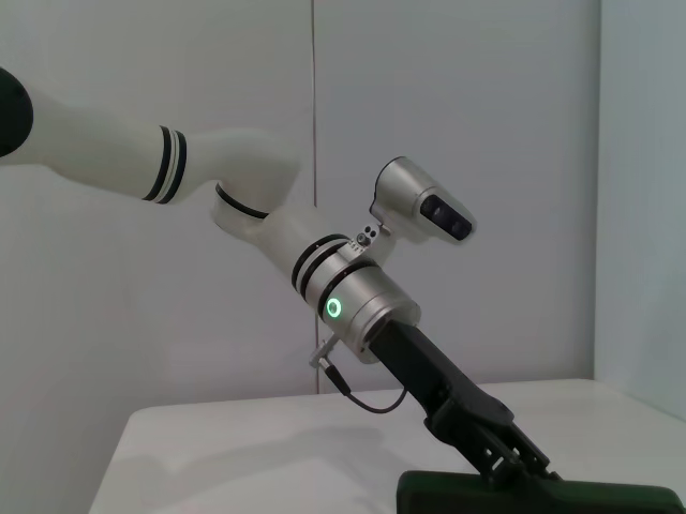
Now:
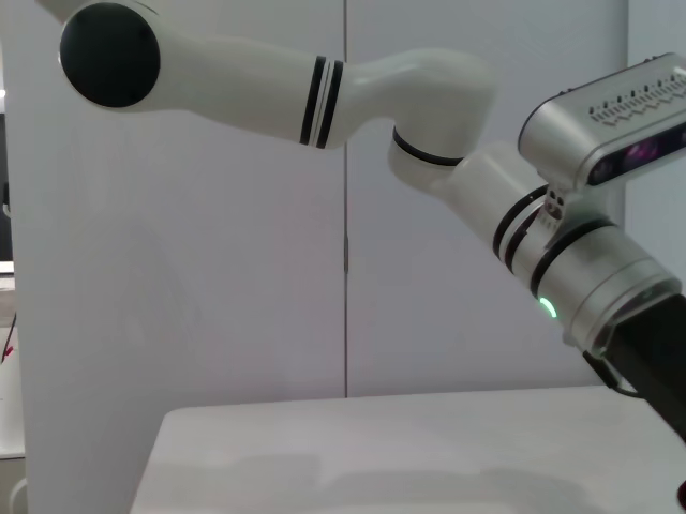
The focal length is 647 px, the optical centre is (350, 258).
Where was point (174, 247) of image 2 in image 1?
[138, 243]
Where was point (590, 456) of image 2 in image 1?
[556, 455]
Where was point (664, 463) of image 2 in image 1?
[630, 461]
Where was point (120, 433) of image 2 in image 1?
[87, 432]
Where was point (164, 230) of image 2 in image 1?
[128, 226]
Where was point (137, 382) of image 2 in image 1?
[103, 381]
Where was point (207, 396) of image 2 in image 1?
[175, 394]
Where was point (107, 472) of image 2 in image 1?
[74, 471]
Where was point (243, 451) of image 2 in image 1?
[208, 452]
